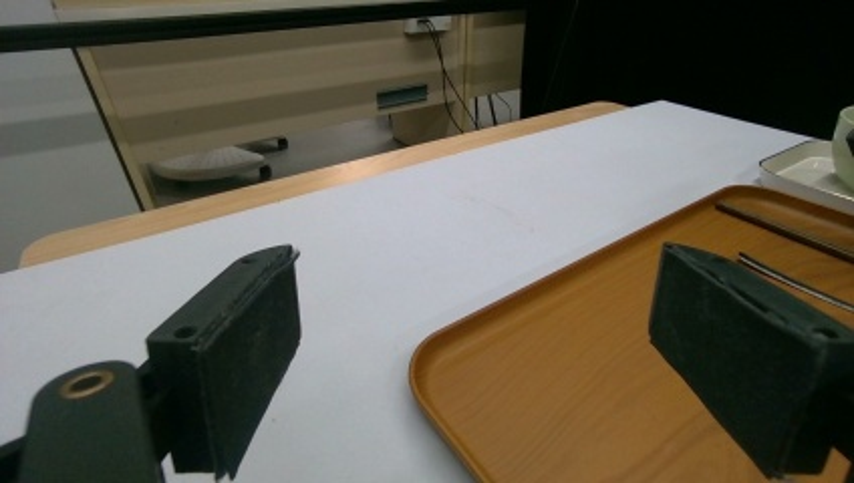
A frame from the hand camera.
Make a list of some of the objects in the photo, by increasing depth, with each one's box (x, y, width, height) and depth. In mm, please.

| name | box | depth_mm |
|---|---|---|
| brown wooden tray | [411, 187, 443, 296] | 226 |
| white rectangular dish | [759, 141, 95, 74] | 429 |
| white power outlet | [405, 16, 46, 18] | 1464 |

